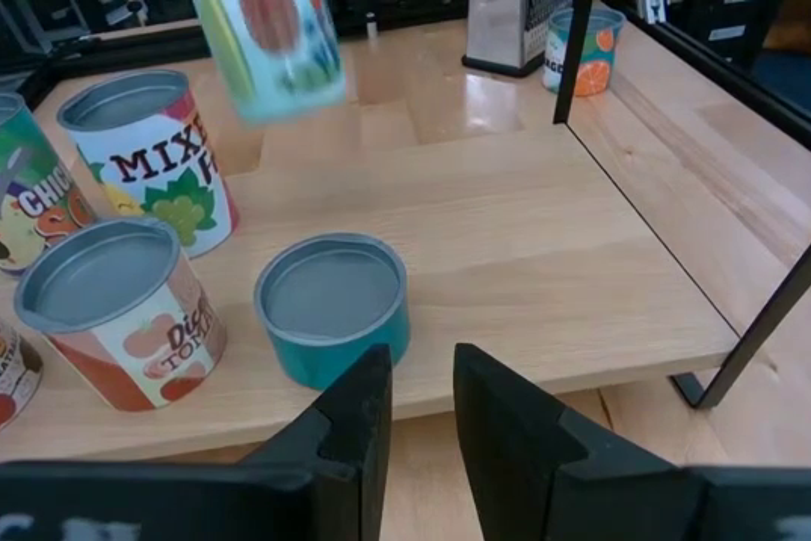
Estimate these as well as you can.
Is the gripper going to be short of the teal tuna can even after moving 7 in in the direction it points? No.
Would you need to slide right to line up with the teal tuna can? No.
